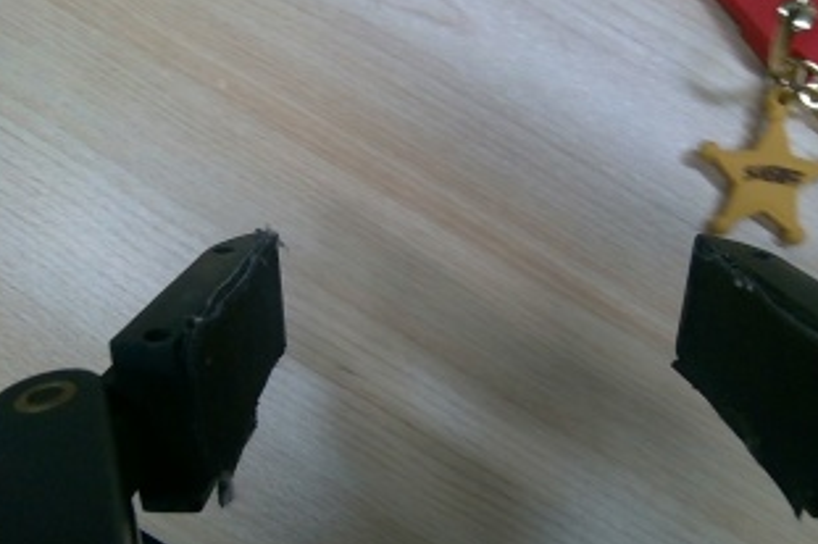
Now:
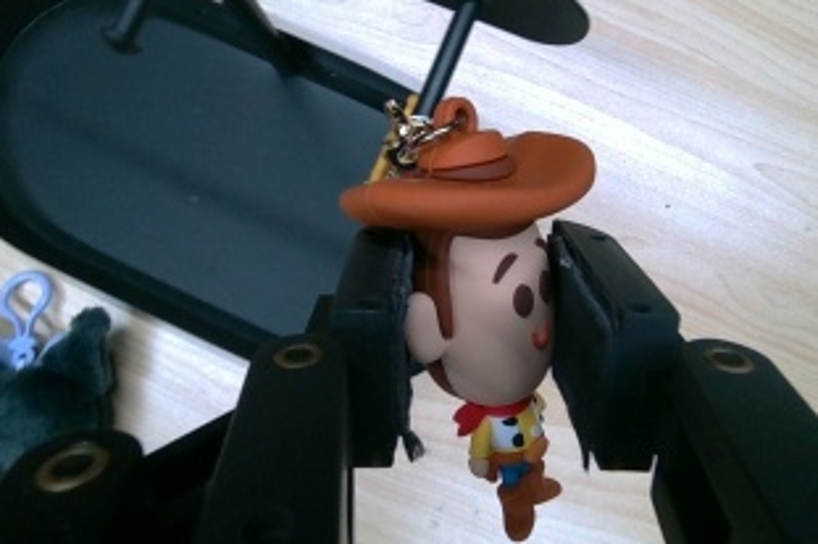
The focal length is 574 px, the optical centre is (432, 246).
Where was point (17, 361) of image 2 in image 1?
out of view
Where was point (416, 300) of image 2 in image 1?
moved
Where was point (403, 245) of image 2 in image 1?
moved
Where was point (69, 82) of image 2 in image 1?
out of view
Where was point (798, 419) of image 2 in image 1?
on the gripper
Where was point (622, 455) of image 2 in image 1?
on the gripper
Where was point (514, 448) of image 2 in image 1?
moved
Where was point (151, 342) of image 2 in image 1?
out of view
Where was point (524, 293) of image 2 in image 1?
moved
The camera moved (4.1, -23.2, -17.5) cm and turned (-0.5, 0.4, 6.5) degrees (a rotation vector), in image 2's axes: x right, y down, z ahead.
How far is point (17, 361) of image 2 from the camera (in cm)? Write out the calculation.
Match in image 1: out of view, so can't triangulate
Depth ≈ 29.1 cm
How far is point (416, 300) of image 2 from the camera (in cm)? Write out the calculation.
Match in image 1: it moved, so can't triangulate
Depth ≈ 9.0 cm
